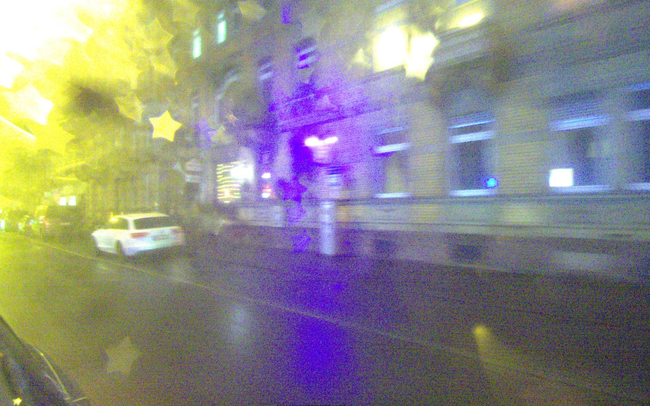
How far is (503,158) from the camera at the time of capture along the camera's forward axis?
7.76 metres

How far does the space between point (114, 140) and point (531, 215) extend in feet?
88.9

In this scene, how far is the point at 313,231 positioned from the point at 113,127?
2148cm

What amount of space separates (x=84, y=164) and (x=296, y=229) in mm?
27606

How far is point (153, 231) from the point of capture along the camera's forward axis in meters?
10.5

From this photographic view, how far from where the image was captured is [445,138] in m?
8.71

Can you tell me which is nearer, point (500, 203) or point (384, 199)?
point (500, 203)

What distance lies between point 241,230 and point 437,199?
830 centimetres

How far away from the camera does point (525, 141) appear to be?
7492 millimetres

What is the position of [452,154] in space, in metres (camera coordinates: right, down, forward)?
(3.45, -1.19, 8.76)

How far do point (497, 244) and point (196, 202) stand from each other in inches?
564

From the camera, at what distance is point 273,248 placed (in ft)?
41.6

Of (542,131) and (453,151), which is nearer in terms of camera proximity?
(542,131)

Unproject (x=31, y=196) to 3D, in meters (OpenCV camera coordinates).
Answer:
(-38.37, -0.65, 44.95)

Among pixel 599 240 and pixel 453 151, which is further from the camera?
pixel 453 151

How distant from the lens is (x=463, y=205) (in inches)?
328

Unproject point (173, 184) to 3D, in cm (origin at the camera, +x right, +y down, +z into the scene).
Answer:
(-823, -97, 1902)

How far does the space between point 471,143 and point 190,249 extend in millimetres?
10342

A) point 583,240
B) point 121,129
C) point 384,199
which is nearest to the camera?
point 583,240

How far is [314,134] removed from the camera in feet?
38.1

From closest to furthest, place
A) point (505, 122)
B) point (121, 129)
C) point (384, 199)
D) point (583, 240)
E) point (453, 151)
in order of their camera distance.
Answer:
point (583, 240) → point (505, 122) → point (453, 151) → point (384, 199) → point (121, 129)

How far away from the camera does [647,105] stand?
6591 mm

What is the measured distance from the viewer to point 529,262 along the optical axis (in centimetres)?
721
